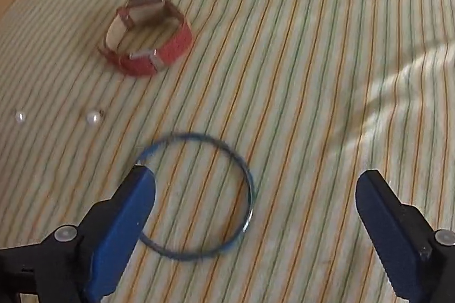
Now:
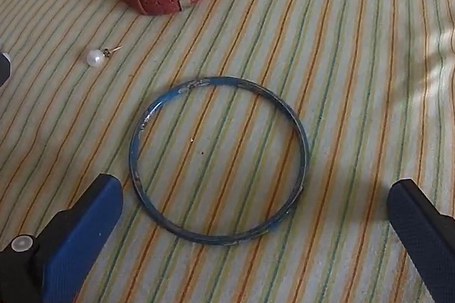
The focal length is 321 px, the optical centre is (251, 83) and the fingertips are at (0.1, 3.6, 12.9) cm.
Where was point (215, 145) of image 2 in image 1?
[186, 187]
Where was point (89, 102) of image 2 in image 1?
[92, 154]
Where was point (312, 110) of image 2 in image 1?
[260, 159]
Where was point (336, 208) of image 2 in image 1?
[274, 237]
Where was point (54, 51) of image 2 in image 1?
[60, 109]
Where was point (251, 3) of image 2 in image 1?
[215, 63]
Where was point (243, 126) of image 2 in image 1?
[206, 172]
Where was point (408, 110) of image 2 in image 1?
[342, 156]
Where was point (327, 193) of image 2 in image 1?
[268, 225]
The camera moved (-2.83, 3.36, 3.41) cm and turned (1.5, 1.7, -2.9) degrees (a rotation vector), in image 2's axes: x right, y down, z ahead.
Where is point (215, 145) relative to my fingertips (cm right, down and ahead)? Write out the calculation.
Match in image 1: (186, 187)
Lens distortion: too large to triangulate
Depth ≈ 12.5 cm
Right of the camera = (x - centre x) × depth / focal length = (215 - 251) × 12.5 / 321 = -1.4 cm
Down from the camera = (y - centre y) × depth / focal length = (145 - 83) × 12.5 / 321 = 2.4 cm
From the fingertips = (right, down, depth) - fingertips = (-1.4, 2.4, 12.5) - (0.1, 3.6, 12.9) = (-1.5, -1.2, -0.4) cm
Would the fingertips close on that exact spot? maybe
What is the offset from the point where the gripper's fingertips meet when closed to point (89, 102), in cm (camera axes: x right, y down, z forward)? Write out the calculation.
Match in image 1: (92, 154)
Lens distortion: too large to triangulate
Depth ≈ 13.5 cm
Right of the camera ≈ -7.5 cm
Down from the camera ≈ 0.9 cm
From the fingertips = (right, down, depth) - fingertips = (-7.5, 0.9, 13.5) - (0.1, 3.6, 12.9) = (-7.6, -2.7, 0.6) cm
Would the fingertips close on that exact spot? no
